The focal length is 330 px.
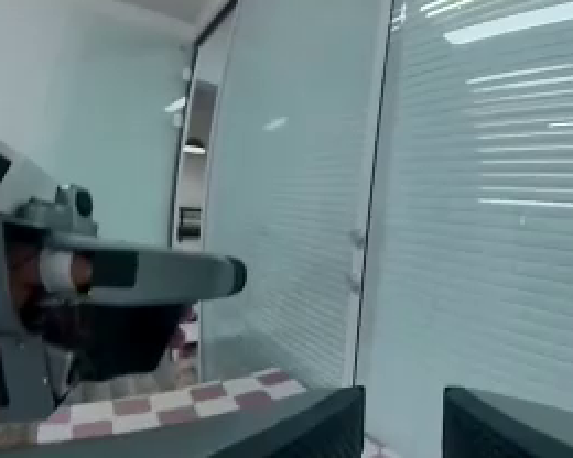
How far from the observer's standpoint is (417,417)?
55.2cm

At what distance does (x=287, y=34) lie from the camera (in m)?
1.13

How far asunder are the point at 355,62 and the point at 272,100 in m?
0.45

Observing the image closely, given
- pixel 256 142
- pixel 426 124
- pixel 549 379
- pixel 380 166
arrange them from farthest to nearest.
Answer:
pixel 256 142, pixel 380 166, pixel 426 124, pixel 549 379

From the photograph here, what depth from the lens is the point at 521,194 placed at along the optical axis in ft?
1.34

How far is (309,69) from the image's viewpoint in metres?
0.96

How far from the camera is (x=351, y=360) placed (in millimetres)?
715

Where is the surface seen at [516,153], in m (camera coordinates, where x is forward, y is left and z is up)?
(0.417, -0.341, 0.122)

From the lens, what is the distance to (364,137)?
722mm

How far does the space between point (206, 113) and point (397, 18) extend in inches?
86.95

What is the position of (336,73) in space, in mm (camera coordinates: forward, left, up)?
(843, -112, 412)

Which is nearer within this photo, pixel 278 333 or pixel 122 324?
pixel 122 324

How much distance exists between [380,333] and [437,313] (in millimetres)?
154

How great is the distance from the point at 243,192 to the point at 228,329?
562 millimetres

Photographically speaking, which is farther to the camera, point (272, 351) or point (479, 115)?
point (272, 351)

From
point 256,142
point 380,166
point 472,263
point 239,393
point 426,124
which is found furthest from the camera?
point 256,142

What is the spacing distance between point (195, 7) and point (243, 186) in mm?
2088

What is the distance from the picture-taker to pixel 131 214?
256.4 centimetres

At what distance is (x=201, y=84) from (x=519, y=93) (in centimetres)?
257.4

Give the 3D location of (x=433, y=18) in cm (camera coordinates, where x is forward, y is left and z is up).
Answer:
(57.7, -27.1, 44.5)

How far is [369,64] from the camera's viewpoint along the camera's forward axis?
728 mm

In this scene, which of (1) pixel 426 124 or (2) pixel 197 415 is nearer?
(1) pixel 426 124

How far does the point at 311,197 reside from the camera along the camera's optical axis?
895mm
